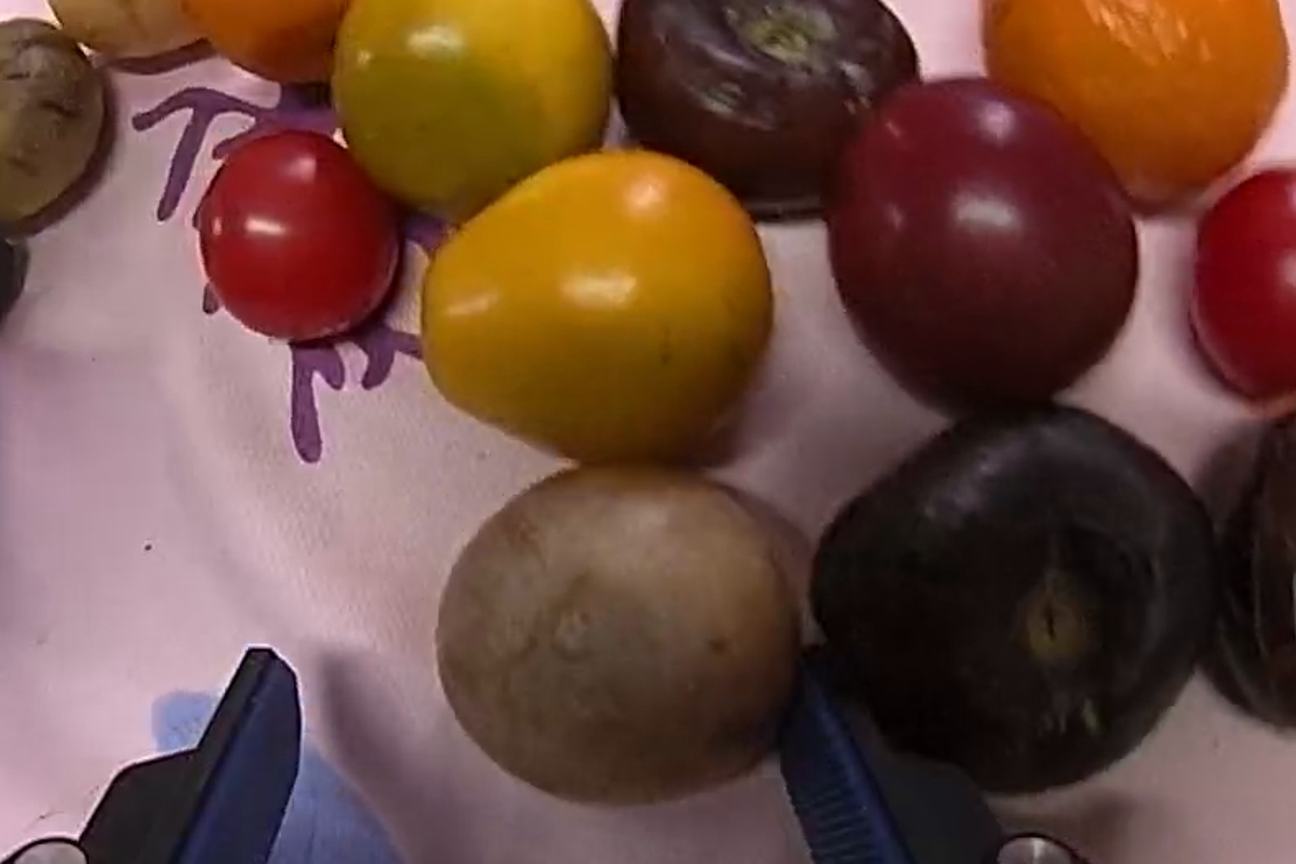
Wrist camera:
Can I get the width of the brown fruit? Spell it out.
Four centimetres
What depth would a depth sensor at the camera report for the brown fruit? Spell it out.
Ten centimetres
